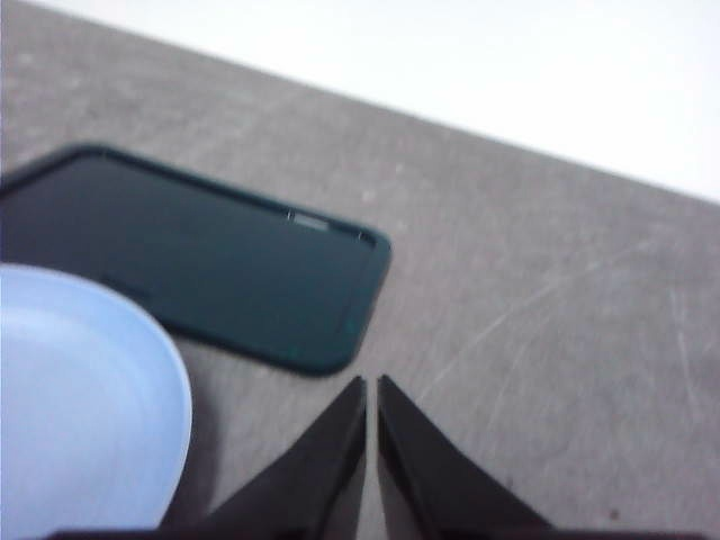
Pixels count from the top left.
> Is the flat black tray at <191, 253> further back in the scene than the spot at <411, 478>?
Yes
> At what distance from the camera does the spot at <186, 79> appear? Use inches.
Close to 24.4 inches.
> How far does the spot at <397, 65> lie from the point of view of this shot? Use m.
I'd say 0.681 metres.
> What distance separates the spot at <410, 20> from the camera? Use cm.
Maybe 64.9 centimetres.
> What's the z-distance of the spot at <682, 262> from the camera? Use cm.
About 50.6 centimetres from the camera.
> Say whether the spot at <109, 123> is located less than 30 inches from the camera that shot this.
Yes
